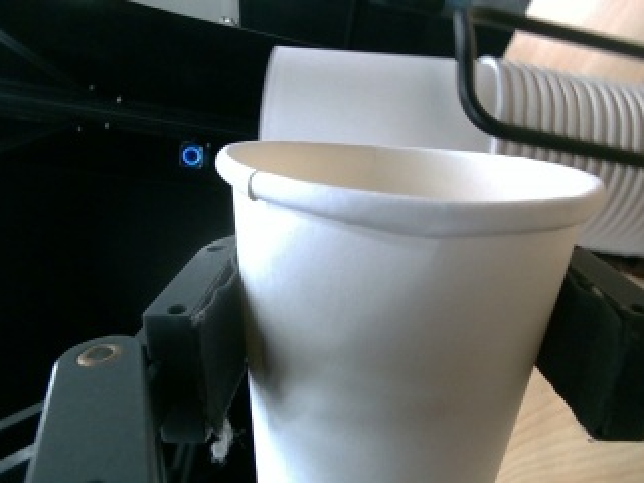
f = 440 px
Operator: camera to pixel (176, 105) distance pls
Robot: 5.1 feet
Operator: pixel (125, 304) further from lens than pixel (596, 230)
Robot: Yes
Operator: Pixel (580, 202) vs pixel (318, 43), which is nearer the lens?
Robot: Pixel (580, 202)
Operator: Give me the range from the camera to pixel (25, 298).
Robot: 4.6 feet
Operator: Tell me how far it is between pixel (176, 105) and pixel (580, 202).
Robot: 5.4 feet
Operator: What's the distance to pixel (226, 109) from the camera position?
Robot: 5.0 feet
